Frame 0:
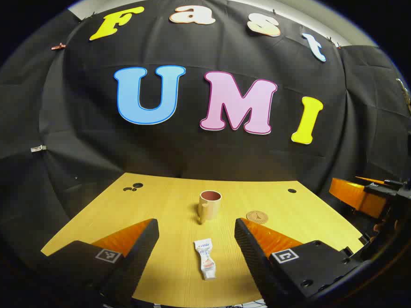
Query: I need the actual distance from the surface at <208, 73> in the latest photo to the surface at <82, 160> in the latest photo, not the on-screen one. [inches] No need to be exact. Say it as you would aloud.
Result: Thirty-three inches.
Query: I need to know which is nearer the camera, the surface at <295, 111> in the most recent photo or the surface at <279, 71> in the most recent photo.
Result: The surface at <279, 71> in the most recent photo.
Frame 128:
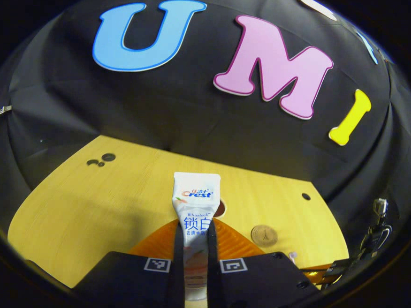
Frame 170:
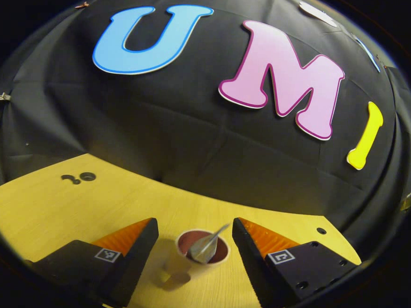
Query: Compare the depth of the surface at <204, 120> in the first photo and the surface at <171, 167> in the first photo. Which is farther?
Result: The surface at <171, 167> in the first photo.
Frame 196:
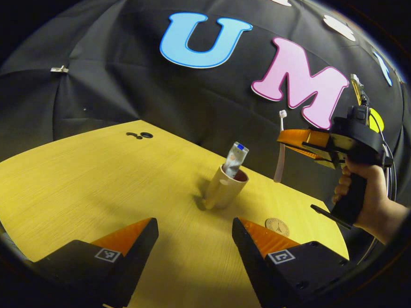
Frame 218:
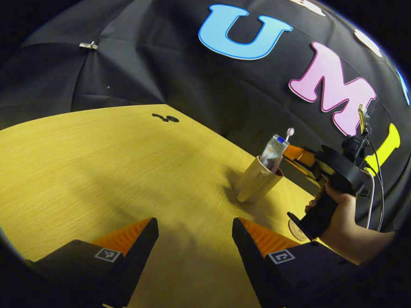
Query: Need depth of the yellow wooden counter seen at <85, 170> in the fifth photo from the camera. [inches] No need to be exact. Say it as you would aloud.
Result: Seven inches.
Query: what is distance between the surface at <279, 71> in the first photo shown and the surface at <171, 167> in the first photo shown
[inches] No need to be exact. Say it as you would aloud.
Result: Thirty-two inches.
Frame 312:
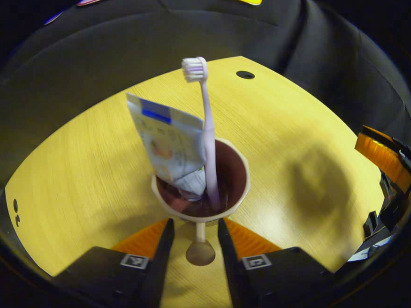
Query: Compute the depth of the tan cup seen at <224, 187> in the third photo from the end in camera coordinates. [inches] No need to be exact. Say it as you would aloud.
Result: Twelve inches.
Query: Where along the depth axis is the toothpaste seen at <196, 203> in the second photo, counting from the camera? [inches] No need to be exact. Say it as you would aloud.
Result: Five inches.
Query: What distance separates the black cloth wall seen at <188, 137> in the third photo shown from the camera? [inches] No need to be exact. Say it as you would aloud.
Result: Fourteen inches.
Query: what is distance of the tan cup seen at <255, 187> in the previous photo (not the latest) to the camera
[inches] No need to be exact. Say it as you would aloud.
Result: Eleven inches.
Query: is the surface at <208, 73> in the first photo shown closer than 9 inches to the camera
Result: Nope.
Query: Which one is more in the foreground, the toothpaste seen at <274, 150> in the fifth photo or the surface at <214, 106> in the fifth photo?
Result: The toothpaste seen at <274, 150> in the fifth photo.
